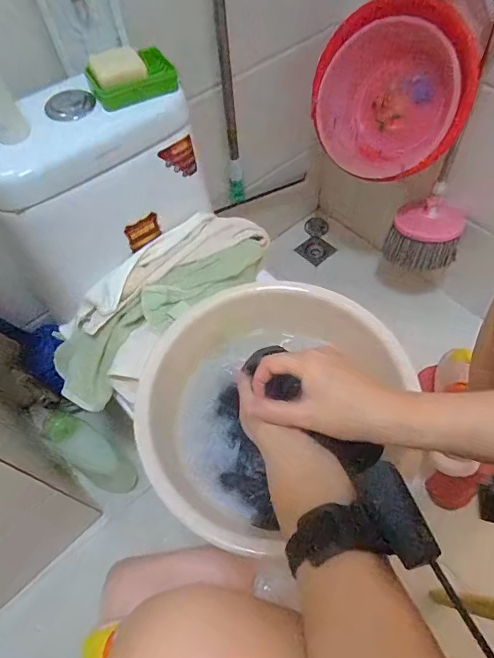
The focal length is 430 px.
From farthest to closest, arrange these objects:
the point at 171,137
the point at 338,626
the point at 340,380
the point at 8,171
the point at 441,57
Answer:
the point at 441,57 > the point at 171,137 > the point at 8,171 > the point at 340,380 > the point at 338,626

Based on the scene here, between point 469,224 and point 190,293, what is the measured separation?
2.496 ft

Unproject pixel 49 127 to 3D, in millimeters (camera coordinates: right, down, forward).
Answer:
(-272, -277, 593)

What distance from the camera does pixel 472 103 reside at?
894 mm

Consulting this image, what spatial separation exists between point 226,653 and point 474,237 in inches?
42.69

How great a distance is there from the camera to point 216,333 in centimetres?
62.9

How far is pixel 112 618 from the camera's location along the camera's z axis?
0.685 m

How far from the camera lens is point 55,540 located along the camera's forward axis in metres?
1.023

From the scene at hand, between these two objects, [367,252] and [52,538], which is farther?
[367,252]

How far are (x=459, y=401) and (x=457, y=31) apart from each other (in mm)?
815

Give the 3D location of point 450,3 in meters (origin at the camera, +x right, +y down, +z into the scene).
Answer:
(0.372, -0.596, 0.786)

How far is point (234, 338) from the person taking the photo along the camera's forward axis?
642 mm

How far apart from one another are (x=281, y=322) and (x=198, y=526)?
0.302 m

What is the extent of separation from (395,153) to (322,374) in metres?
0.866

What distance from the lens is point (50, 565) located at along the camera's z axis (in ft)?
3.211

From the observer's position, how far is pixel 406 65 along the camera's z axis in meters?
0.894

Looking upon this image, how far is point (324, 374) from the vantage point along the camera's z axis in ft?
1.244

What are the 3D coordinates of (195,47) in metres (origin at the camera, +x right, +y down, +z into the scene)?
(-0.102, -0.563, 0.860)

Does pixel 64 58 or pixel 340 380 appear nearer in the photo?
pixel 340 380

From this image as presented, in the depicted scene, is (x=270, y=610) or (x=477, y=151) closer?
(x=270, y=610)

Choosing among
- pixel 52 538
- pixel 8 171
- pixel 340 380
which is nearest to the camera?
pixel 340 380

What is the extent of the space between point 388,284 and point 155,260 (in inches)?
32.99

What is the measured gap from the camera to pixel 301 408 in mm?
380
